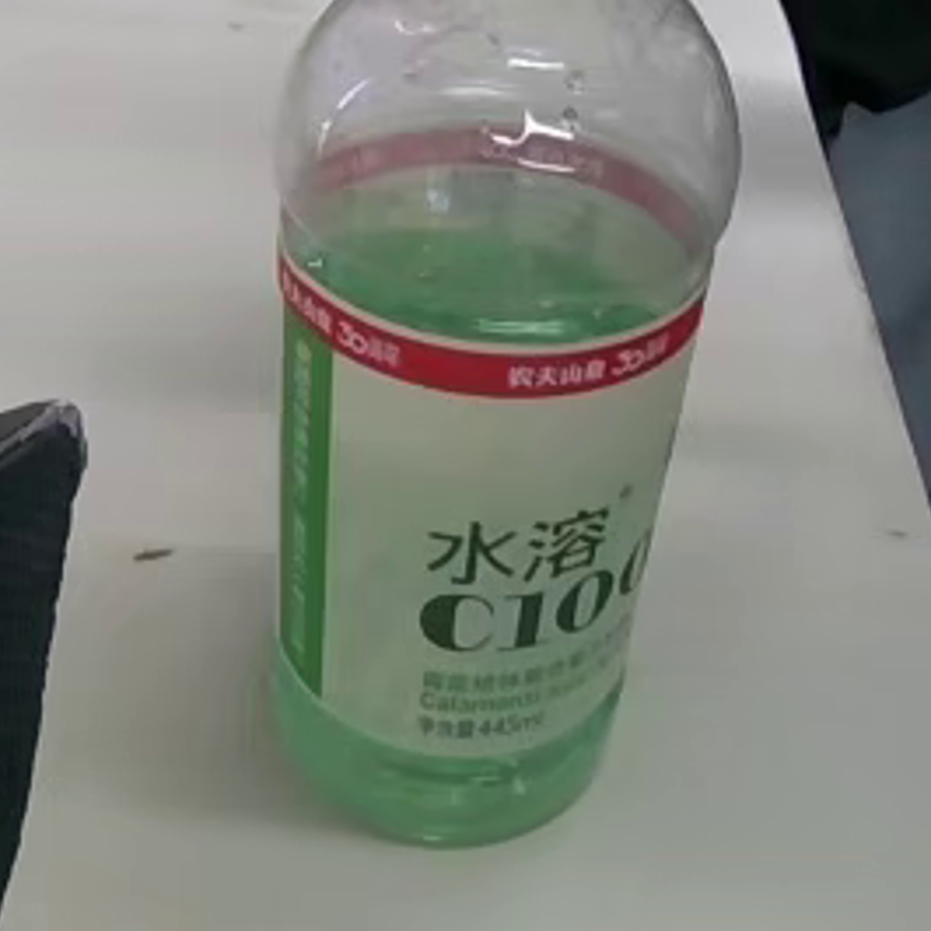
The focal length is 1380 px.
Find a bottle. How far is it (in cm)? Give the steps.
Pixel: (505, 134)
Endpoints: (277, 147), (736, 163)
Apparent size = √((736 - 277)² + (163 - 147)²) = 459 px
True size ≈ 6.0 cm
Depth = focal length × true size / apparent size = 1380 × 6.0 / 459 = 18.0 cm
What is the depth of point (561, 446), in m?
0.182
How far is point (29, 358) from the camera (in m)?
0.327
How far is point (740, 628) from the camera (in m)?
0.273
